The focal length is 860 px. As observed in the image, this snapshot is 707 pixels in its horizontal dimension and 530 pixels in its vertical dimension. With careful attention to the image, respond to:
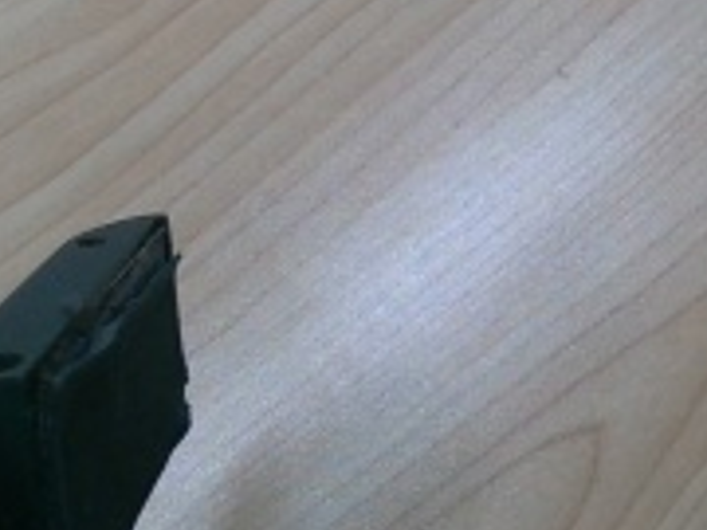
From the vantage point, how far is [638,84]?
0.557 feet

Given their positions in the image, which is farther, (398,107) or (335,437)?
(398,107)

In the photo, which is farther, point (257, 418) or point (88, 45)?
point (88, 45)

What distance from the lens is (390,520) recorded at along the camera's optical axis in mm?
134

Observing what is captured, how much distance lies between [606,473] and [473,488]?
22 millimetres

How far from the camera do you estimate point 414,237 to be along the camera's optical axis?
15.5 cm

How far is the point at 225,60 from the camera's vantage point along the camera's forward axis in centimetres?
17.2

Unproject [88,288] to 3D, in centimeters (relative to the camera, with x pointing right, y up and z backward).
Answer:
(-2.6, -0.2, -8.7)

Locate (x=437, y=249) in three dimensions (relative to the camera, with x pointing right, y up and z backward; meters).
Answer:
(0.015, 0.003, -0.154)

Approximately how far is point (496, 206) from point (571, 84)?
0.107ft

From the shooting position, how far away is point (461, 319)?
0.148 m

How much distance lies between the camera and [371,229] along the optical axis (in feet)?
0.512

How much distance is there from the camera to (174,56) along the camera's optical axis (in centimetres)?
17.3

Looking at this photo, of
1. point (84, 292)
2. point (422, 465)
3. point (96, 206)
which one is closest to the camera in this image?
point (84, 292)

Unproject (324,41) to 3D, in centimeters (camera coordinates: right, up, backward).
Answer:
(-0.6, 4.5, -17.4)

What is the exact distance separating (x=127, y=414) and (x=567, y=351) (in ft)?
0.270

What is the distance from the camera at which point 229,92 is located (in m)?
0.169

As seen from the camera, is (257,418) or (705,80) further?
(705,80)

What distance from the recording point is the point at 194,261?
15.4cm

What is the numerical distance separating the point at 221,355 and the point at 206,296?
0.011 meters

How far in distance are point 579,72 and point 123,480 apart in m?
0.123

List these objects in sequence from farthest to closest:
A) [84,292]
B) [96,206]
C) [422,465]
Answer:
[96,206] > [422,465] > [84,292]

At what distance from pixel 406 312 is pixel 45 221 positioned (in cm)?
6.7
